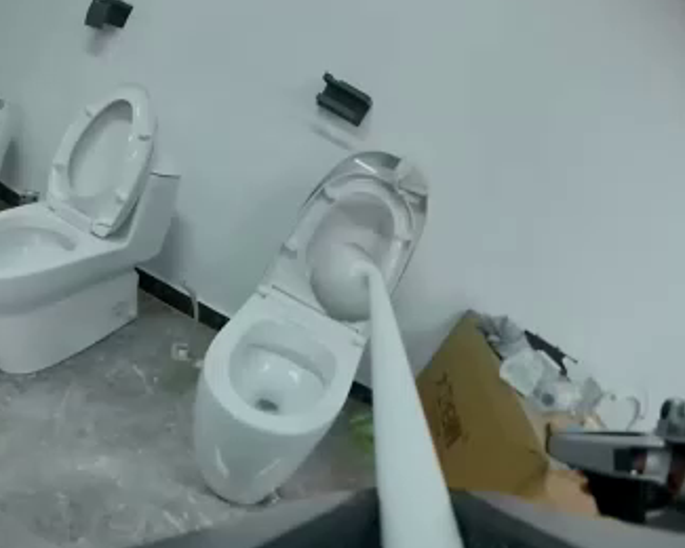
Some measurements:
(1) Estimate, in the real 3D scene, the distance from the toilet at column 260, row 395 to point column 525, row 175. (Unit: inches) Digits only. (Use "unknown" if it's out of view.)
Solution: 47.7
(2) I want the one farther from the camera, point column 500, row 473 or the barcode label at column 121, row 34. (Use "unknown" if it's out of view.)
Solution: unknown
